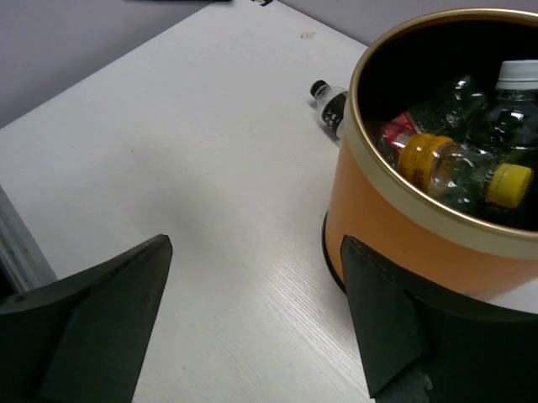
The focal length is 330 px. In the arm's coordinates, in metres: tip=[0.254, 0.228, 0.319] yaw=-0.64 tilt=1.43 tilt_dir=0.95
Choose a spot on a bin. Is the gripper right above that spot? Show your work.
Bin: pixel (481, 259)
Where the gripper would land: (289, 345)
Offset right in the picture ≈ 0.139 m
Offset up in the picture ≈ 0.020 m
Picture right, in the arm's axes = (cos(yaw), sin(yaw)) = (cos(-0.64), sin(-0.64)) = (0.802, -0.597)
Picture up, in the arm's axes = (-sin(yaw), cos(yaw)) = (0.597, 0.802)
Move = offset right × picture right + offset up × picture up = 0.139 × (0.802, -0.597) + 0.020 × (0.597, 0.802) = (0.123, -0.067) m
New position = tip + move = (0.254, 0.228) + (0.123, -0.067) = (0.377, 0.161) m
Length of the move = √(0.123² + (-0.067)²) = 0.140 m
Lined up (within 0.02 m)? 0.140 ≥ 0.02, so no
